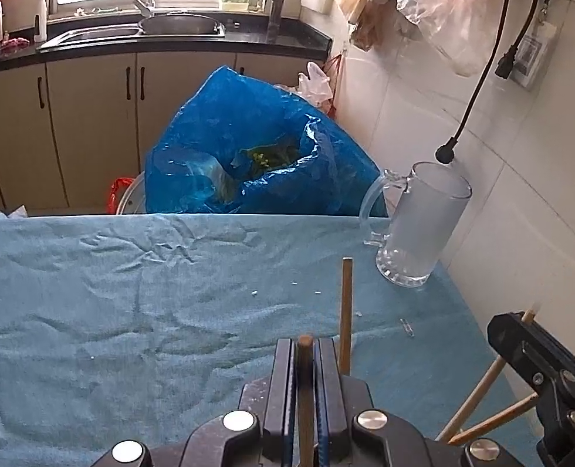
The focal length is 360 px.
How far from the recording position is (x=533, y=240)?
446 mm

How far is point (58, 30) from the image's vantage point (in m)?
1.300

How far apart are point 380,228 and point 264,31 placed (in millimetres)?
1272

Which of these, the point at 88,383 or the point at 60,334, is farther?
the point at 60,334

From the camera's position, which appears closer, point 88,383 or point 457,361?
point 88,383

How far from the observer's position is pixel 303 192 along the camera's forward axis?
58.0 centimetres

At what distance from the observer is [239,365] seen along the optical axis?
33.5 centimetres

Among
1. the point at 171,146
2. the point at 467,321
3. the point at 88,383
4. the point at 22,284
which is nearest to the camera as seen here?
the point at 88,383

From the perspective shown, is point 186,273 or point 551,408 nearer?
point 551,408

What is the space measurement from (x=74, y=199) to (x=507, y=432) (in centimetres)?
168.5

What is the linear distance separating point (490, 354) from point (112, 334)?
0.446m

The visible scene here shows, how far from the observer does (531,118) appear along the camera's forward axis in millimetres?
436

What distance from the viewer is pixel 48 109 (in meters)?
1.124

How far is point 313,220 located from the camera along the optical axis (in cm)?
53.5

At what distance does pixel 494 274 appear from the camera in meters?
0.526

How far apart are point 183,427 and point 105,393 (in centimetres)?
8.2

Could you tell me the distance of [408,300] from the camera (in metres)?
0.441

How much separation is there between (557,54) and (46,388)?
74.9cm

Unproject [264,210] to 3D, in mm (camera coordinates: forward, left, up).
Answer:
(571, 37, 36)

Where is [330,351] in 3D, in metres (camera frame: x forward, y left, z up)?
(0.107, -0.013, -0.037)

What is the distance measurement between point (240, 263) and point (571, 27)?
0.576 metres

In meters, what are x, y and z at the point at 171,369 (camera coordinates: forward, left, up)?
(0.317, 0.114, -0.129)

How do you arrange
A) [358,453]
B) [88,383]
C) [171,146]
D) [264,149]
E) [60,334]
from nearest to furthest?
1. [358,453]
2. [88,383]
3. [60,334]
4. [171,146]
5. [264,149]
